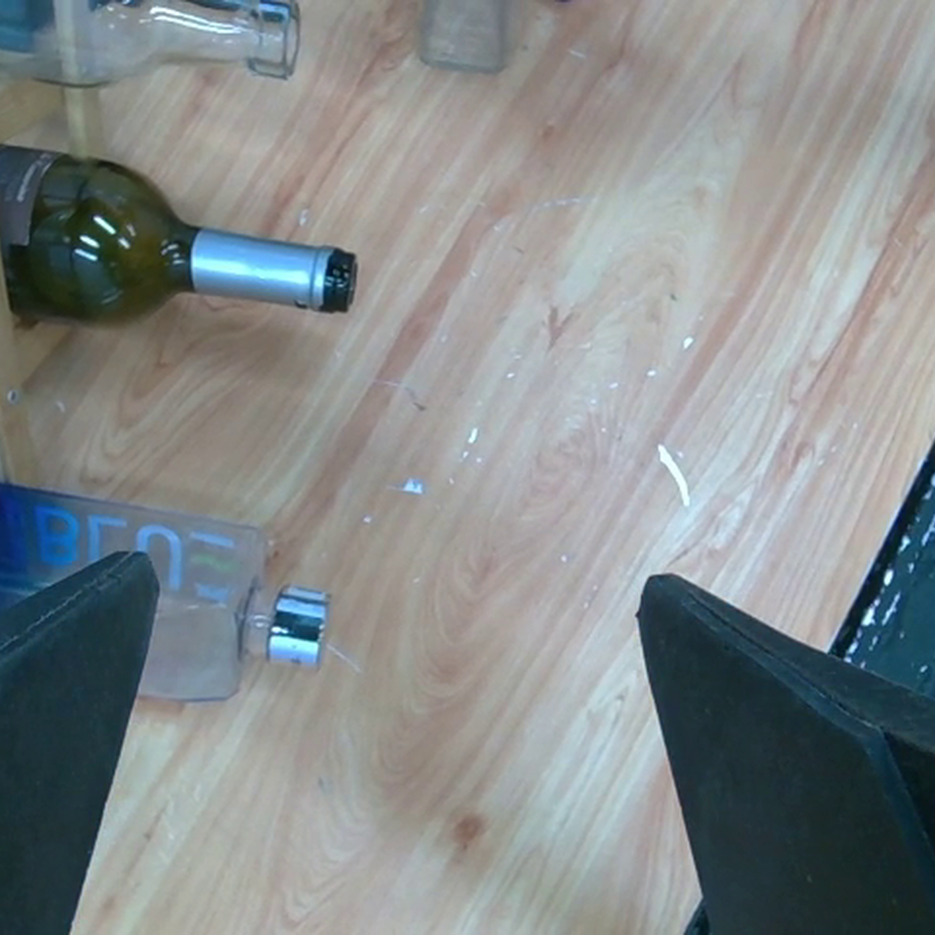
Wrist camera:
- An arm moving in from the image's right side grabs the first object it reaches horizontally. Which is it, the silver cap seen at (300,604) or the bottle seen at (82,43)?
- The silver cap.
- Where, left or right, would the bottle seen at (82,43) be in a top-bottom flipped copy of the picture?
- Left.
- A scan reads the image's pixels row by row starting from the bottom. Which does it reach first, the bottle seen at (82,43) or the silver cap seen at (300,604)?
- The silver cap.
- If a loop walks image rows from top to bottom, which of the bottle seen at (82,43) or the silver cap seen at (300,604) does it hit last?
- The silver cap.
